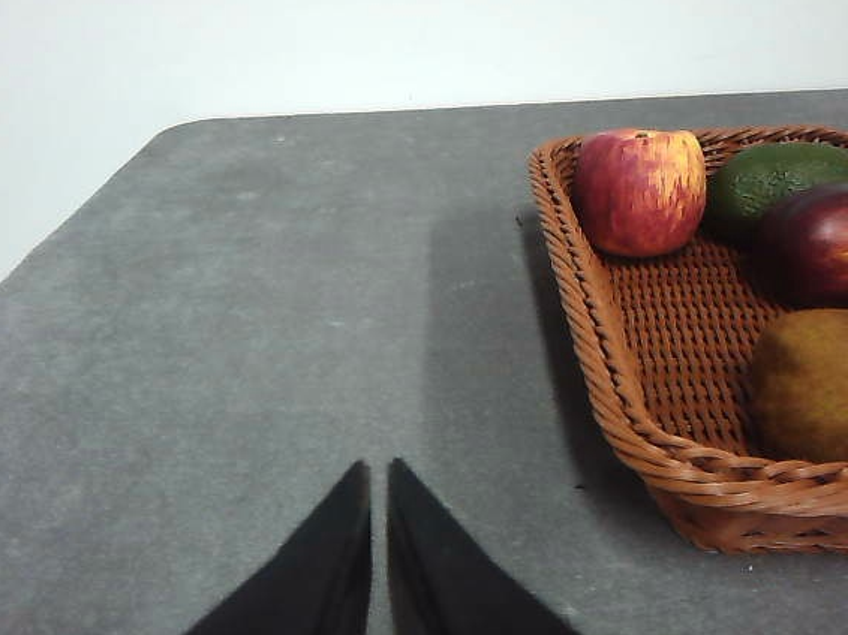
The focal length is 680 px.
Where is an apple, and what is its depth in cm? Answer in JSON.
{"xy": [640, 177], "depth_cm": 35.3}
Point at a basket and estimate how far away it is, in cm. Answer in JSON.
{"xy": [665, 327], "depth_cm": 33.7}
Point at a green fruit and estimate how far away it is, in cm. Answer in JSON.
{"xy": [763, 172], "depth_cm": 36.6}
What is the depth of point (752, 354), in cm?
28.7
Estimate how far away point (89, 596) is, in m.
0.243
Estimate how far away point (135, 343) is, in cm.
37.5
